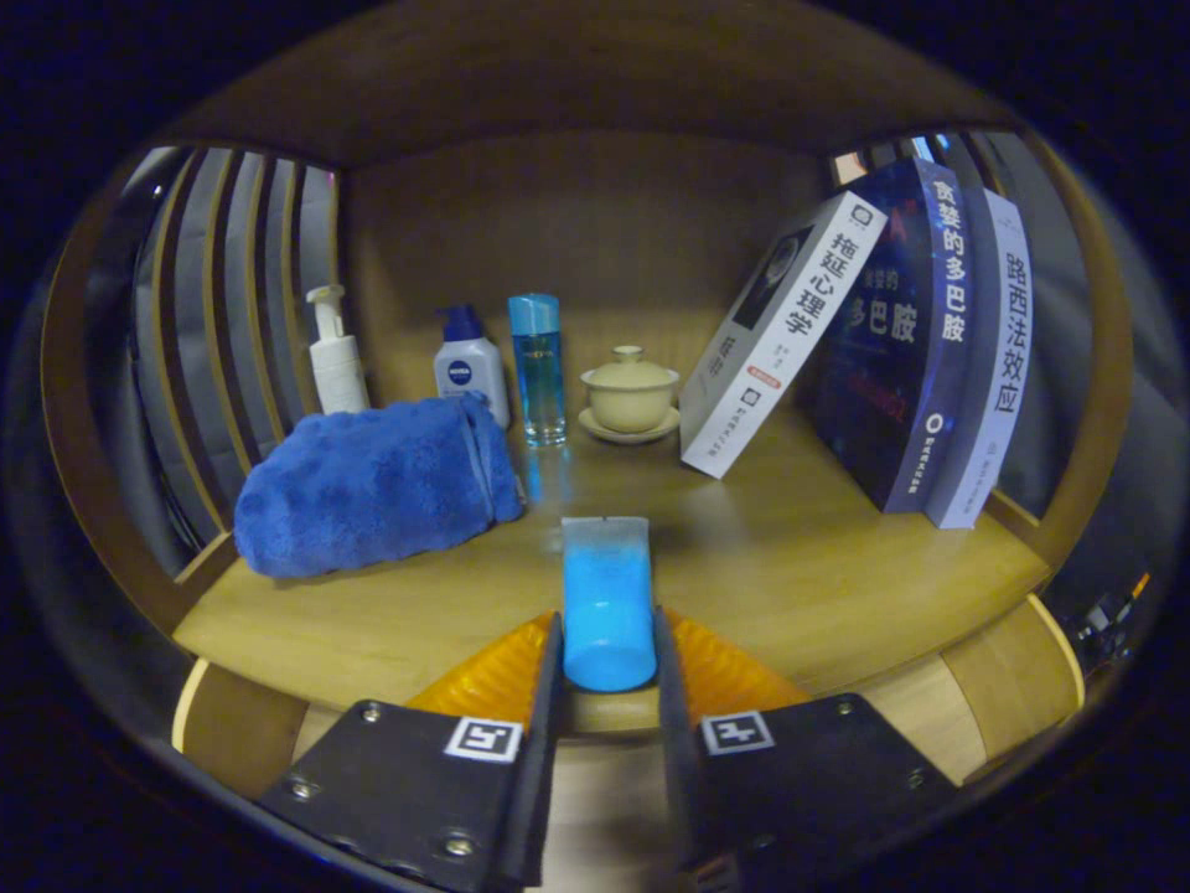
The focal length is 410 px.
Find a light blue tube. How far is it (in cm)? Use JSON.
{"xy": [606, 602], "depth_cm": 13.3}
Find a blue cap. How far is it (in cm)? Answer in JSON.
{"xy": [462, 325], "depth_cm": 32.3}
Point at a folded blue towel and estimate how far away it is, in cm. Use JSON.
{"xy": [374, 484], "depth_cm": 18.0}
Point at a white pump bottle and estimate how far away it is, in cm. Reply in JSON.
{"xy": [335, 354], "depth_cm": 28.0}
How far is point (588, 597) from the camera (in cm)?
13.7
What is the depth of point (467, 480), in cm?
20.5
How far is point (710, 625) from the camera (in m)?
0.159
